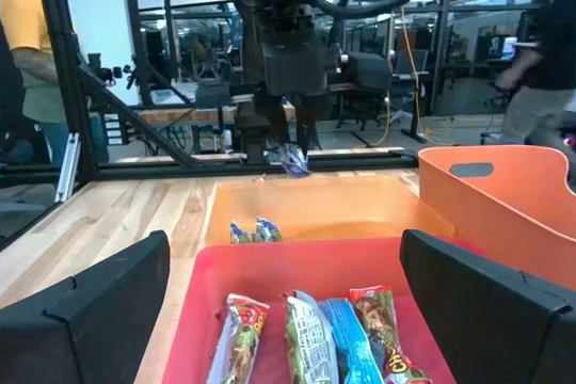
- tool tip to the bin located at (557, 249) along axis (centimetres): 10.8
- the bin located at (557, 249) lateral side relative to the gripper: right
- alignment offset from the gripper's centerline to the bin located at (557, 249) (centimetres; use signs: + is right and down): [18.7, 6.1]
